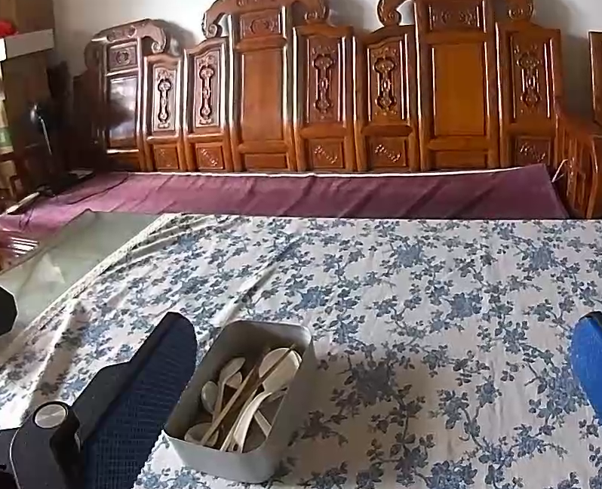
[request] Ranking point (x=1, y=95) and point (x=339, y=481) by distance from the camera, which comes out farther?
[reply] point (x=1, y=95)
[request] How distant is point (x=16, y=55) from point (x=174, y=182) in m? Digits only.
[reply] 1.05
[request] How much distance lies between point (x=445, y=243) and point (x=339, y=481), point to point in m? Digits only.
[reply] 0.51
